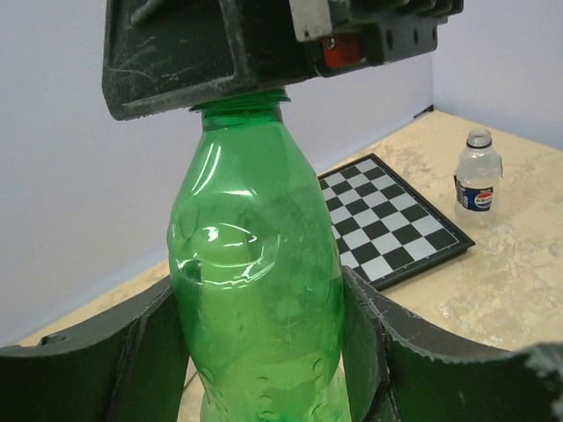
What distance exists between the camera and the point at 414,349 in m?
0.062

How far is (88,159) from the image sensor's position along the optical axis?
0.603 m

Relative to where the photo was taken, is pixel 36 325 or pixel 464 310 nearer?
pixel 464 310

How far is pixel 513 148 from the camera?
0.639 m

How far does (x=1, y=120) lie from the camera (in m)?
0.529

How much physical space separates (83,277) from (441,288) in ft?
2.206

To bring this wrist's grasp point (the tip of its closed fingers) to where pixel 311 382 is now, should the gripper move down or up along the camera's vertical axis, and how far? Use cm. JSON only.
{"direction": "down", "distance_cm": 3.1}

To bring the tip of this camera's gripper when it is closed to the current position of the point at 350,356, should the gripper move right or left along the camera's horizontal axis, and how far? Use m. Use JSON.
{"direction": "right", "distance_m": 0.029}

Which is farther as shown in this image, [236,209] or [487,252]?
[487,252]

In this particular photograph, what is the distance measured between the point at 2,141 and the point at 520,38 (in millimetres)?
884

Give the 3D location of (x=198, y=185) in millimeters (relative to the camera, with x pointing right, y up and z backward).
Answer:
(-26, 8, -101)

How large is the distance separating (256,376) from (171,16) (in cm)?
10.4

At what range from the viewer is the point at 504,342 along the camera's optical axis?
0.395 meters

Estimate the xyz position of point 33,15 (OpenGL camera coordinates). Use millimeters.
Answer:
(-362, 284, -486)

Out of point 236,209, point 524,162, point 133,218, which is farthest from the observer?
point 133,218

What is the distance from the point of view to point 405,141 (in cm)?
76.6

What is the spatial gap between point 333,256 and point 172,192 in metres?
0.635

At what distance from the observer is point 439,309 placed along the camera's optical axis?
0.449 meters

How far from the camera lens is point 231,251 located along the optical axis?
0.321 feet

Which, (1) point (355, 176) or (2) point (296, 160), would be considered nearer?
(2) point (296, 160)

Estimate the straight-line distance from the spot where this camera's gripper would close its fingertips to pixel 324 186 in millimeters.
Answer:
558

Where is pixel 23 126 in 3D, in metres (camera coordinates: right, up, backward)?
(-0.422, 0.140, -0.543)

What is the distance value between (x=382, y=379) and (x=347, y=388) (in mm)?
48

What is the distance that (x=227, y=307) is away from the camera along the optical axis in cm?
10.0

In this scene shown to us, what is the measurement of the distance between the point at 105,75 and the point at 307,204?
7.5cm

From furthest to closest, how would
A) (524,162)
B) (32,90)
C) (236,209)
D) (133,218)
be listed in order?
1. (133,218)
2. (524,162)
3. (32,90)
4. (236,209)

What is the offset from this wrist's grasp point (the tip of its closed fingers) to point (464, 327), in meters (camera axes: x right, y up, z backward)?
(0.229, -0.117, -0.274)
